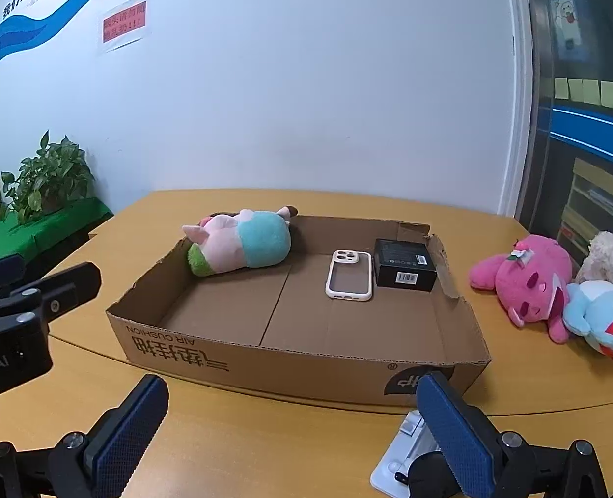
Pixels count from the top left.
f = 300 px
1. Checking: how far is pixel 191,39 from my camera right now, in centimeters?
80.2 cm
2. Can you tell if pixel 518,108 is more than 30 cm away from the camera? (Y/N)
Y
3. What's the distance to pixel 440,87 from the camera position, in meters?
0.782 m
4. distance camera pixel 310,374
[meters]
0.284 m
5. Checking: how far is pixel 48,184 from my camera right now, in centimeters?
87.4 cm
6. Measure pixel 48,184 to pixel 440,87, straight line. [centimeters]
146.0 cm
